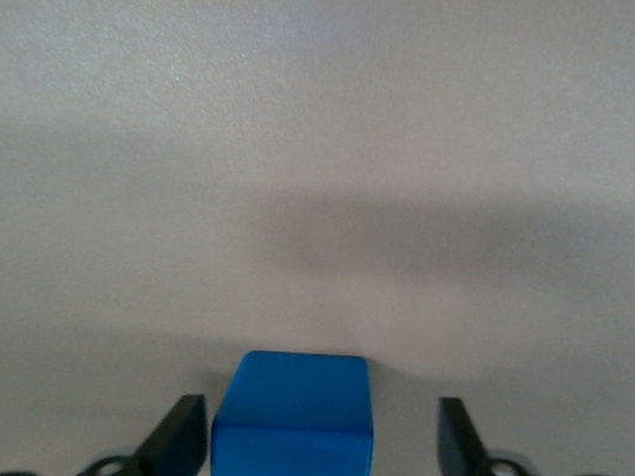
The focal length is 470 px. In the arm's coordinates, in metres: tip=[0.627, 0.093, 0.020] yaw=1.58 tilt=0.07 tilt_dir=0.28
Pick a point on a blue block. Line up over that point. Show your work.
Blue block: at (290, 437)
Going straight down, the gripper lands at: (326, 415)
Offset right in the image ≈ -0.009 m
Offset up in the image ≈ 0.008 m, after correcting for the viewing angle (in raw pixels, the point is below the landing spot)
Image right, in the arm's axes = (cos(yaw), sin(yaw)) = (cos(1.58), sin(1.58)) = (-0.009, 1.000)
Image up, in the arm's axes = (-sin(yaw), cos(yaw)) = (-1.000, -0.009)
Move = offset right * image right + offset up * image up = -0.009 * (-0.009, 1.000) + 0.008 * (-1.000, -0.009) = (-0.008, -0.009) m
New position = tip + move = (0.627, 0.093) + (-0.008, -0.009) = (0.619, 0.084) m
Length of the move = sqrt((-0.008)^2 + (-0.009)^2) = 0.012 m
Lined up already (within 0.02 m)? 0.012 < 0.02, so yes
